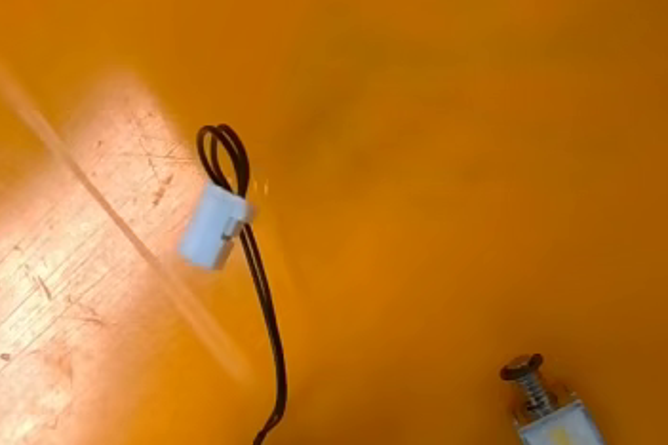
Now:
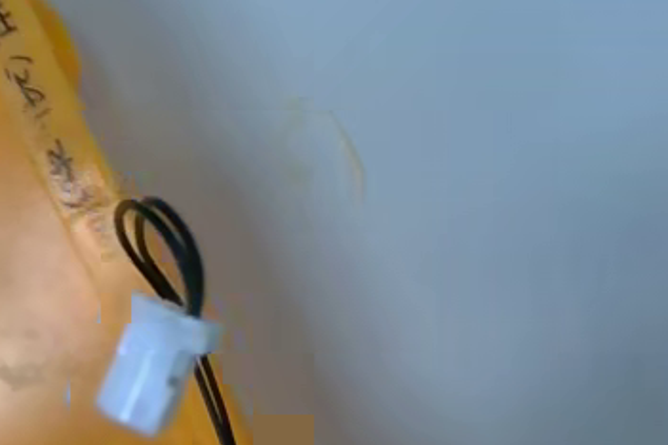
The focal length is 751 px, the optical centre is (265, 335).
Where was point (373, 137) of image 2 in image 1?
out of view
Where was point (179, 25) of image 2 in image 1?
out of view
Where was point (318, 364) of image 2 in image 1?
out of view
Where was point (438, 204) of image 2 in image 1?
out of view
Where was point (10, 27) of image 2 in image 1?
out of view
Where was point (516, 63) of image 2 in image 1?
out of view
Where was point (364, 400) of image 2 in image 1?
out of view
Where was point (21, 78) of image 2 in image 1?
out of view
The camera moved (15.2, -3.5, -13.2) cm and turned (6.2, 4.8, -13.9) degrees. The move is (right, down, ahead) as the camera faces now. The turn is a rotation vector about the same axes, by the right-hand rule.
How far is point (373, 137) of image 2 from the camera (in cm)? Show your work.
In image 1: out of view, so can't triangulate
Estimated depth ≈ 23.5 cm
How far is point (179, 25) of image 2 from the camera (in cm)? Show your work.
In image 1: out of view, so can't triangulate
Estimated depth ≈ 23.7 cm
